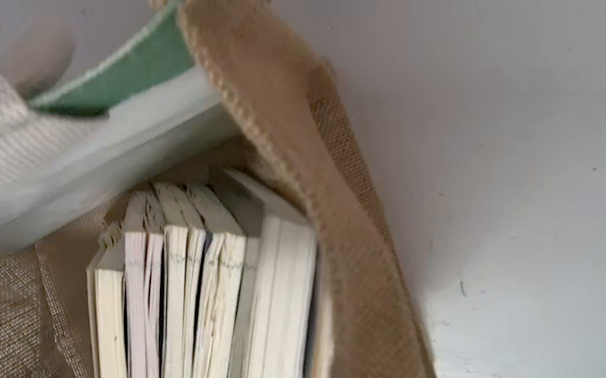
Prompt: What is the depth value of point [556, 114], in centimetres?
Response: 30.7cm

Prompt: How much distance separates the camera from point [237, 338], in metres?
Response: 0.164m

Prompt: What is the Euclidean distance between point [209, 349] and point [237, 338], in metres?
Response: 0.011m

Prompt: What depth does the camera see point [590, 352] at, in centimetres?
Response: 30.9cm

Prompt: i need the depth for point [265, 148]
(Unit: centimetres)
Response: 9.9cm

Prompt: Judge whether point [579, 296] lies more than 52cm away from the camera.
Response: No

